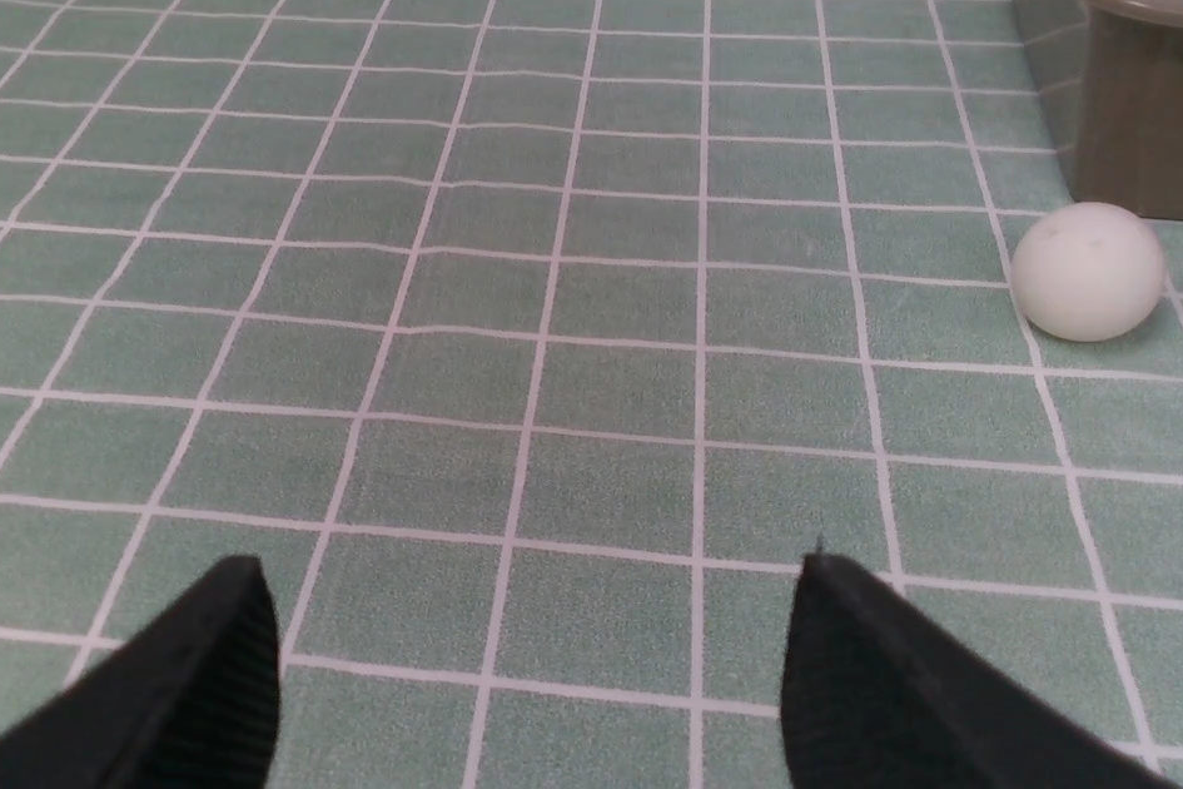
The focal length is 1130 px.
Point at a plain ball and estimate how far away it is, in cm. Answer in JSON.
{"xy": [1089, 254], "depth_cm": 31.6}
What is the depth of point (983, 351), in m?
0.33
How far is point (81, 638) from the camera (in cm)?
26.7
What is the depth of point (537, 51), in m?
0.46
